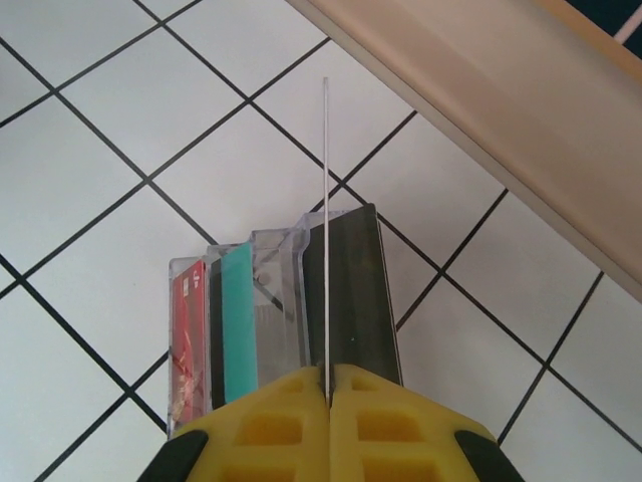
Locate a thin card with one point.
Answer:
(326, 201)

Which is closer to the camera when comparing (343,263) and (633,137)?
(343,263)

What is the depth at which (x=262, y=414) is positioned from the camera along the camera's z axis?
0.230ft

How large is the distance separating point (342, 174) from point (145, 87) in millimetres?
164

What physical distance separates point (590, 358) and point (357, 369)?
0.284 m

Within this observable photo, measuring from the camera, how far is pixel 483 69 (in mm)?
299

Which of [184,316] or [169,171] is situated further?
[169,171]

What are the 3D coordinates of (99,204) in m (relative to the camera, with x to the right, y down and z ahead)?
(-0.151, -0.028, 0.269)

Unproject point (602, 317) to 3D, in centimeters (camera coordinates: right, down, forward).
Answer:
(21.8, 5.6, 30.3)

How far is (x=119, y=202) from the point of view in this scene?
27.1 centimetres

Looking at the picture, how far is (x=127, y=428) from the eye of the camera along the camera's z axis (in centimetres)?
23.2

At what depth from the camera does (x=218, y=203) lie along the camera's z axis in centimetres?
28.2

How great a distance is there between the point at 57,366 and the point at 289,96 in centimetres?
24.7

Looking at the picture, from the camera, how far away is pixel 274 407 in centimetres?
7.2

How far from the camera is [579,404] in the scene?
10.99 inches

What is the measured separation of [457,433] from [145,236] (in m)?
0.251

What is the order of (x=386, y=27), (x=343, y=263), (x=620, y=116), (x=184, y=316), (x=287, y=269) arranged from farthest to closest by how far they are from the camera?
(x=386, y=27), (x=620, y=116), (x=184, y=316), (x=287, y=269), (x=343, y=263)

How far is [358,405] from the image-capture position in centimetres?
7.2
